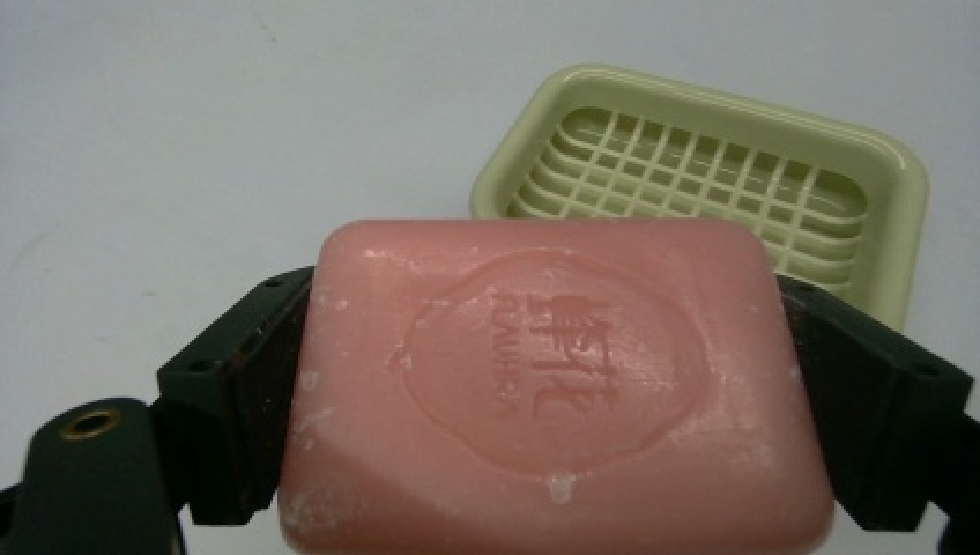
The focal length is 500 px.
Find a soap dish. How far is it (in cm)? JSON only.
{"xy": [632, 144], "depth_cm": 18.1}
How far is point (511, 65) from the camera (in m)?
0.234
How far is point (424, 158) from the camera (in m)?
0.212
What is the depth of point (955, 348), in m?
0.149
